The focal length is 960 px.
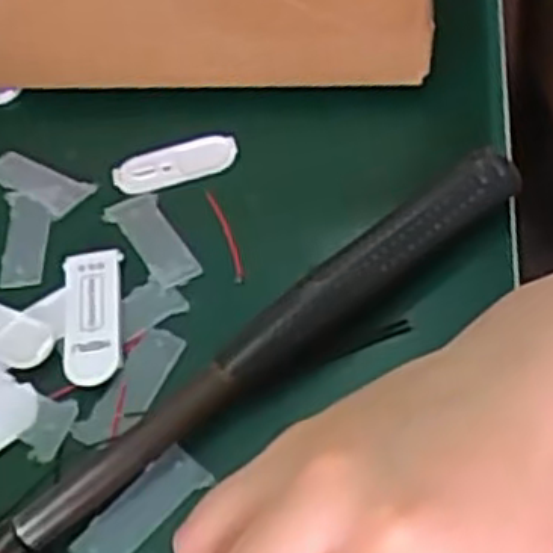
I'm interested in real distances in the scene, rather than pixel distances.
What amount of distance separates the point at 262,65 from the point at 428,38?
67 millimetres

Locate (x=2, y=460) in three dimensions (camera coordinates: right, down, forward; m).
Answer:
(-0.092, 0.062, 0.325)

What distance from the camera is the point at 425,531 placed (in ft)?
0.764

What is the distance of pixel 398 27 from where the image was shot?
36.5cm

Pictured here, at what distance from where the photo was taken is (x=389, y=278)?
332 millimetres

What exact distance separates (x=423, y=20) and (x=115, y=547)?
219 mm

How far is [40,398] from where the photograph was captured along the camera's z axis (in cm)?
33.4

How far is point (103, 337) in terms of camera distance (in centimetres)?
34.0

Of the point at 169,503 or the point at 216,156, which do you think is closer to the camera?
the point at 169,503

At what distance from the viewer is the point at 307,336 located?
32.3cm

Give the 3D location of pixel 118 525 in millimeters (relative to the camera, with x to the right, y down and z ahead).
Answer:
(-50, 78, 307)

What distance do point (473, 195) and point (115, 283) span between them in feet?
0.439

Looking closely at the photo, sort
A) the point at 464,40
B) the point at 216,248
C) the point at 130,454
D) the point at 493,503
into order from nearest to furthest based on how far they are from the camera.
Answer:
the point at 493,503 → the point at 130,454 → the point at 216,248 → the point at 464,40

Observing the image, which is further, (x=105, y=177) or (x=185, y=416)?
(x=105, y=177)

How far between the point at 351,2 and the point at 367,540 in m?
0.204

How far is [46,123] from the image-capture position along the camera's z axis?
419mm

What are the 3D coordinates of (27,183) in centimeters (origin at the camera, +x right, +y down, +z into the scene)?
(-10.3, -3.8, 39.7)

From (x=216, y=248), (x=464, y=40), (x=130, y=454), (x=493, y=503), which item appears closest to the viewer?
(x=493, y=503)

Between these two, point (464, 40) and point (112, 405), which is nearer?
point (112, 405)

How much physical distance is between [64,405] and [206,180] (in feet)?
0.359

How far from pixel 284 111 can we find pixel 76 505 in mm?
183

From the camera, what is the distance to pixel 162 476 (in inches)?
12.36

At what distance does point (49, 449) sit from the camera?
32.5 cm
